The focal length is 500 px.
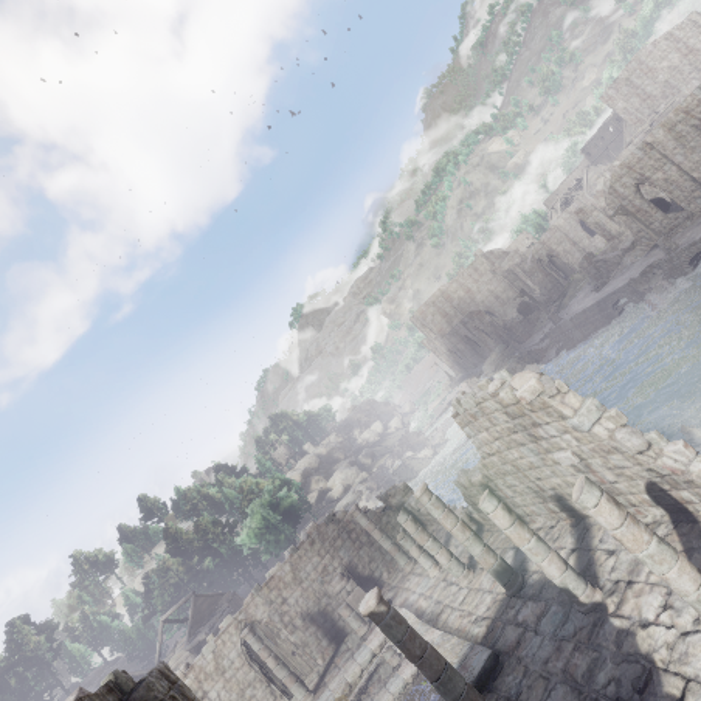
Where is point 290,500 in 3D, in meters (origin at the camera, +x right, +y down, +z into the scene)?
(-7.76, 19.25, 65.65)

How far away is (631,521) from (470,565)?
1177cm

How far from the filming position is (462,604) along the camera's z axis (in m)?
17.3

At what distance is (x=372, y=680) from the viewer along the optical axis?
1926cm

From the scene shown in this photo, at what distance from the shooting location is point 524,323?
195 feet

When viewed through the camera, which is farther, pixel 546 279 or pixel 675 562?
pixel 546 279

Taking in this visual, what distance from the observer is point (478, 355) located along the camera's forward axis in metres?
73.5

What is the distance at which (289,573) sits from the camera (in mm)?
25731

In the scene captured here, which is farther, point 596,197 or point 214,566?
point 214,566

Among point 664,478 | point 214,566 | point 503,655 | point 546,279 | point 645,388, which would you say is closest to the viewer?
point 664,478

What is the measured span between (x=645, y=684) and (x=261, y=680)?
19878mm

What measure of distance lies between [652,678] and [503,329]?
5699 centimetres

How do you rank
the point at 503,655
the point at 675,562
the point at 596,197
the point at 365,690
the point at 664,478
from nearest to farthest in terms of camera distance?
the point at 675,562, the point at 664,478, the point at 503,655, the point at 365,690, the point at 596,197

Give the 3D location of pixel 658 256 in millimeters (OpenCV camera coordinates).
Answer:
(22605, -6979, 36174)

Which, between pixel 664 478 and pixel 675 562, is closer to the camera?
pixel 675 562

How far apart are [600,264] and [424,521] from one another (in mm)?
32032

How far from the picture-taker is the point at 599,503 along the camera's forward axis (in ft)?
28.1

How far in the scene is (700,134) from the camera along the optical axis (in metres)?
32.2

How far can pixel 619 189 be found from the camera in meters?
39.1

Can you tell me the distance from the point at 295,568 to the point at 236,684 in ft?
17.7

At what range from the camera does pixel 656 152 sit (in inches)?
1380

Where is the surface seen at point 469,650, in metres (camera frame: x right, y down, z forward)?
(3.24, 8.15, 14.05)

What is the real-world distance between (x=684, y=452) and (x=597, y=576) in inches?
151
